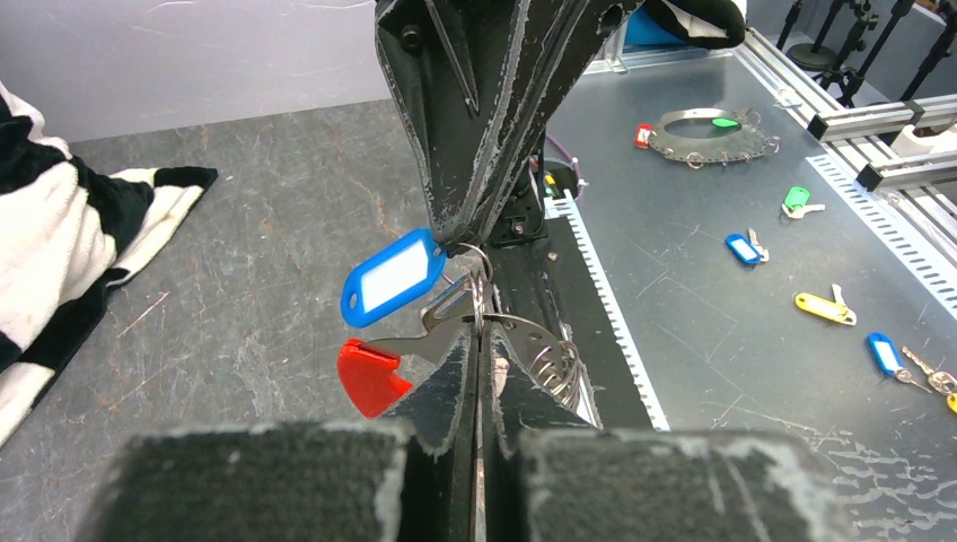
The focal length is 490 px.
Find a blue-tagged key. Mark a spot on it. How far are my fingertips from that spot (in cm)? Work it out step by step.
Where the fingertips would meet: pixel (479, 334), depth ~ 14.9 cm
Blue-tagged key: pixel (881, 344), depth ~ 48.2 cm
Forward = object depth - fingertip depth = 48.2 - 14.9 = 33.3 cm
Right of the fingertips ~ 39.7 cm
Down from the fingertips ~ 5.3 cm
Total distance = sqrt(forward**2 + right**2 + down**2) = sqrt(33.3**2 + 39.7**2 + 5.3**2) = 52.1 cm
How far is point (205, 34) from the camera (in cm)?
71.5
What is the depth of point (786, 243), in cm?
57.5
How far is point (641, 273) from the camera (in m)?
0.556
